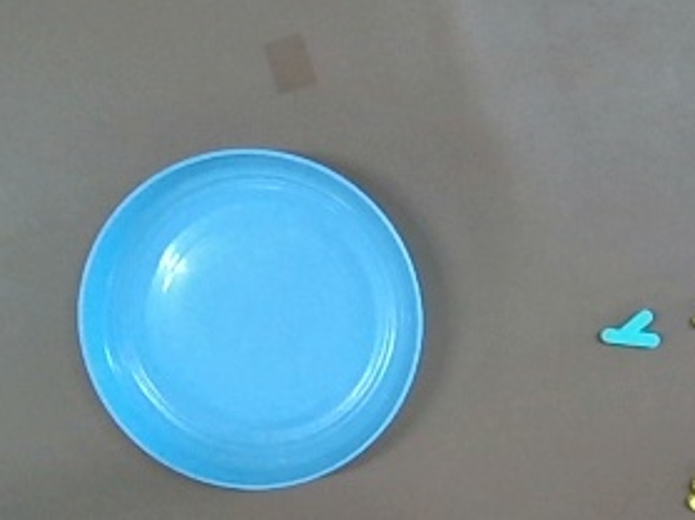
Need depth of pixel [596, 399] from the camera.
57.4 centimetres.

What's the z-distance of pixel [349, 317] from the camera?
58.3 centimetres.

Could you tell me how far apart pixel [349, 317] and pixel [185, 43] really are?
18.6 centimetres.

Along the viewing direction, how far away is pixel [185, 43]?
59.3 centimetres.

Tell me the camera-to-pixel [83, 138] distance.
60.2 centimetres.

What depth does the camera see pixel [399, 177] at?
58.3 centimetres.

